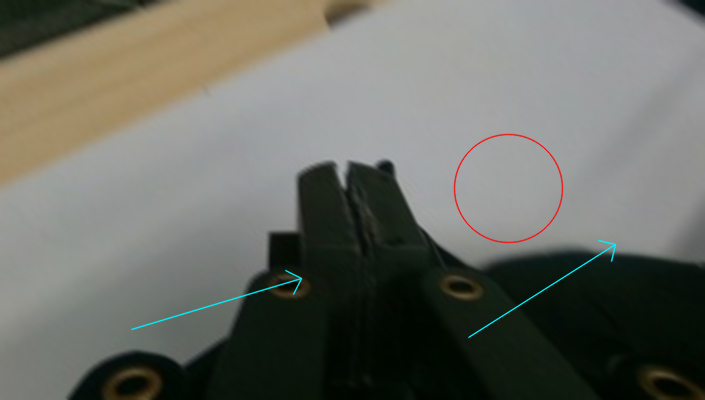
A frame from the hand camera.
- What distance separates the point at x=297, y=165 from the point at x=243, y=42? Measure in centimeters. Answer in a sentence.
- As the crow flies, the point at x=297, y=165 to the point at x=243, y=42 is 12.3 cm.
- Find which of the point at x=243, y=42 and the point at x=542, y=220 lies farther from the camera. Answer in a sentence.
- Comparing the point at x=243, y=42 with the point at x=542, y=220, the object at greater depth is the point at x=243, y=42.
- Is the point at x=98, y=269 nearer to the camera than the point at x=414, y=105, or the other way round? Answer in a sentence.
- Comparing how far the point at x=414, y=105 and the point at x=98, y=269 are from the camera, the nearer is the point at x=98, y=269.
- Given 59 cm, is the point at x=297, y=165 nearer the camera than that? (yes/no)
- Yes.
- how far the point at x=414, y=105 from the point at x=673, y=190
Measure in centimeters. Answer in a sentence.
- A straight line from the point at x=414, y=105 to the point at x=673, y=190 would be 16.6 cm long.
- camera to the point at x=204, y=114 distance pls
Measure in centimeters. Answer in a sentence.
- From the viewpoint of this photo, the point at x=204, y=114 is 26.6 cm away.
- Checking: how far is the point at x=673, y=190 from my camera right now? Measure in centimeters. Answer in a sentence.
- Relative to the camera, the point at x=673, y=190 sits at a depth of 32.6 cm.
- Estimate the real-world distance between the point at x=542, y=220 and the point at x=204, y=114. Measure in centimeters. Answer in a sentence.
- The estimated distance from the point at x=204, y=114 to the point at x=542, y=220 is 19.3 cm.
